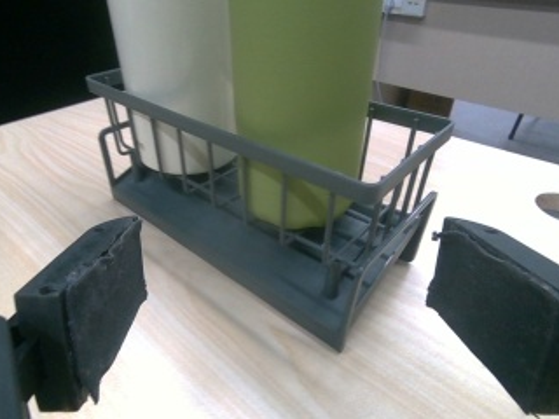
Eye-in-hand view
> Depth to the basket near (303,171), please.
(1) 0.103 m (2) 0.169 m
(2) 0.169 m
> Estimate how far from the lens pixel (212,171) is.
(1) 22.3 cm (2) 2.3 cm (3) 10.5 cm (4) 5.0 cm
(1) 22.3 cm
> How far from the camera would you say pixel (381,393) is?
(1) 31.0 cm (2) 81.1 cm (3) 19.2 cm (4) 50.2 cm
(3) 19.2 cm
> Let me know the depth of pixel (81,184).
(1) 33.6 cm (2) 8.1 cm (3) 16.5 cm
(1) 33.6 cm
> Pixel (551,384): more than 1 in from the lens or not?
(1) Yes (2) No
(1) Yes
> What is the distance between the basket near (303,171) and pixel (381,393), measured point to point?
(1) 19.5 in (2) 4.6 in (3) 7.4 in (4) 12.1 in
(2) 4.6 in
